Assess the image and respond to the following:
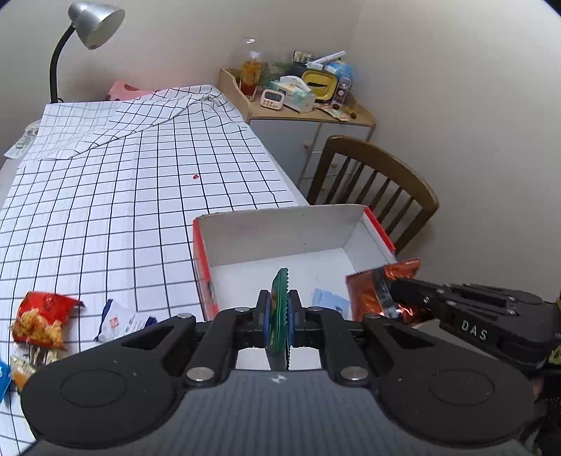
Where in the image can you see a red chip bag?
(38, 315)

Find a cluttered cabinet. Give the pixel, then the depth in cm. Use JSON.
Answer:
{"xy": [282, 140], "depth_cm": 88.2}

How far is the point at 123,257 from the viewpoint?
36.7cm

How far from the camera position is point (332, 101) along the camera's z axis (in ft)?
3.363

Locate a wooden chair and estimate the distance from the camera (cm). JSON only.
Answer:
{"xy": [390, 165], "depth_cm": 81.6}

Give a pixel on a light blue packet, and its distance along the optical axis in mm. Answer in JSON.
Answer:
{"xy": [329, 299], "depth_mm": 393}

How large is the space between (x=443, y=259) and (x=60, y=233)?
3.817 feet

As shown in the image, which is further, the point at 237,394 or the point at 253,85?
the point at 253,85

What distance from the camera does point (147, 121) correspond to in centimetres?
65.2

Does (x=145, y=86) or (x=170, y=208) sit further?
(x=145, y=86)

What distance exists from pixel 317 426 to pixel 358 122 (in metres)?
1.122

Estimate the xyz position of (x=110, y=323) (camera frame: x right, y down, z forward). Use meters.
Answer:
(-0.218, 0.116, 0.276)

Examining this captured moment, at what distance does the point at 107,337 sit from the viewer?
26.3cm

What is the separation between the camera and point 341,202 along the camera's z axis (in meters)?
0.991

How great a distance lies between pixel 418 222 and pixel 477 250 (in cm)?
26.0

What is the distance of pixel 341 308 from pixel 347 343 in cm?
33.1

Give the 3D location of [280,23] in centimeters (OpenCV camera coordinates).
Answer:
(1.1, -85.8, 81.7)

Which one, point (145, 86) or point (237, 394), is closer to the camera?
point (237, 394)

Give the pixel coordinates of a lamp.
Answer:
(92,20)

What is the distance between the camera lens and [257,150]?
2.185 ft

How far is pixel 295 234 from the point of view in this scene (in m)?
0.413

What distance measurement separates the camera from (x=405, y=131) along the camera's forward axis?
908mm

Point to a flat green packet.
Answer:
[281,291]
